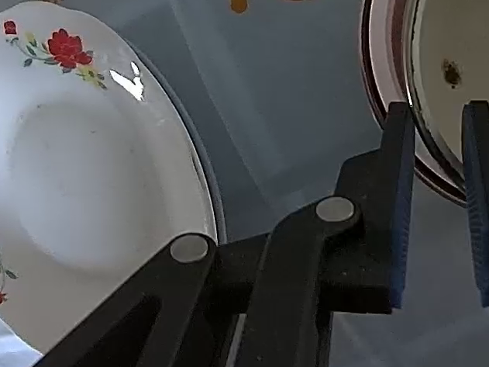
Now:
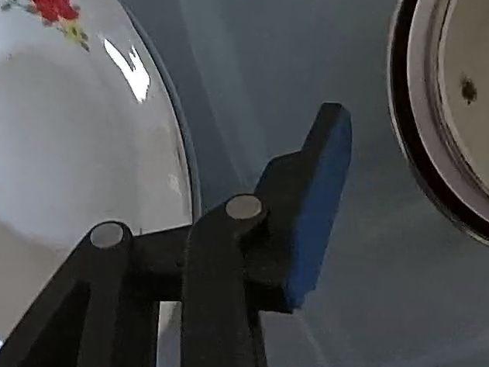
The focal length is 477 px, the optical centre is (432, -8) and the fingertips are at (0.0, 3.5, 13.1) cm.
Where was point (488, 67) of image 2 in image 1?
[472, 47]
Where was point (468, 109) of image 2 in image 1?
[451, 93]
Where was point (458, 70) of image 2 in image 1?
[438, 57]
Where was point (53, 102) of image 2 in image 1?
[83, 141]
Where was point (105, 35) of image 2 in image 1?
[118, 73]
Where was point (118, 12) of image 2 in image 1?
[127, 52]
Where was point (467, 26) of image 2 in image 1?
[446, 10]
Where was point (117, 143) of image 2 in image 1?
[143, 168]
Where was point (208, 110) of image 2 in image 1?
[220, 126]
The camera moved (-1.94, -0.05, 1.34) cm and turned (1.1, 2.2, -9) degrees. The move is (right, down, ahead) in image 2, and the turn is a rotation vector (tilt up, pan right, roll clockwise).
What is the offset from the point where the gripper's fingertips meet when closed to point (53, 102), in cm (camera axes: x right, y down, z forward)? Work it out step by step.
Match in image 1: (83, 141)
Lens distortion: too large to triangulate
Depth by eye ≈ 14.8 cm
Right of the camera ≈ -15.8 cm
Down from the camera ≈ 4.5 cm
Offset = (right, down, depth) - fingertips = (-15.8, 4.5, 14.8) - (0.0, 3.5, 13.1) = (-15.8, 1.0, 1.7) cm
Would closing now pinch that exact spot? no
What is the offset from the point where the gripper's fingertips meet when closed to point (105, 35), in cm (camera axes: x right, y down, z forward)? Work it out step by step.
Match in image 1: (118, 73)
Lens distortion: too large to triangulate
Depth by eye ≈ 14.0 cm
Right of the camera ≈ -11.7 cm
Down from the camera ≈ 1.5 cm
Offset = (right, down, depth) - fingertips = (-11.7, 1.5, 14.0) - (0.0, 3.5, 13.1) = (-11.7, -2.0, 0.9) cm
Would closing now pinch that exact spot? no
